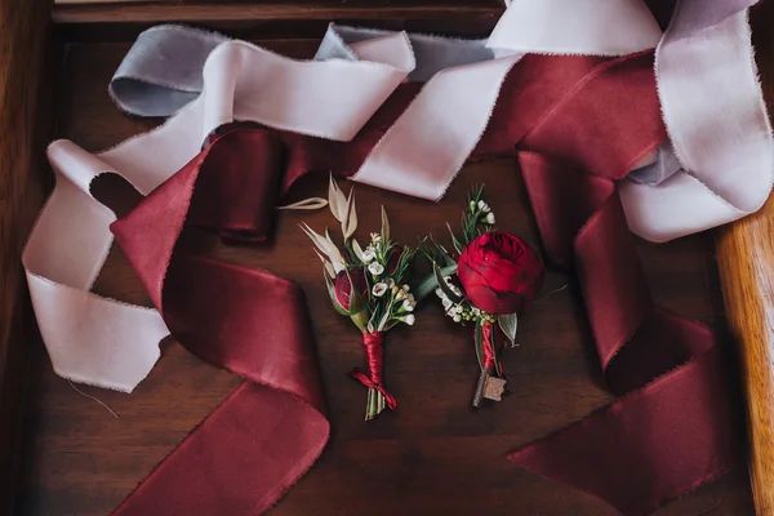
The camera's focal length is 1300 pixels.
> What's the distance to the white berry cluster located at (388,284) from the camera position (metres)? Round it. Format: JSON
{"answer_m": 0.70}
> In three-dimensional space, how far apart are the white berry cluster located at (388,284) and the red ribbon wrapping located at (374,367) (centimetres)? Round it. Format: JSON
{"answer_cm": 5}
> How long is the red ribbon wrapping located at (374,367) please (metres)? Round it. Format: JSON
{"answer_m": 0.04}
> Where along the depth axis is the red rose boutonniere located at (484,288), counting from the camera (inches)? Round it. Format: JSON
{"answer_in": 26}
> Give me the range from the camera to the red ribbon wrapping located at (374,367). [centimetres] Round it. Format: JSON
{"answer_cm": 70}
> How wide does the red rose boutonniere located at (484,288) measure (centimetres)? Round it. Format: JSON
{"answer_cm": 6}
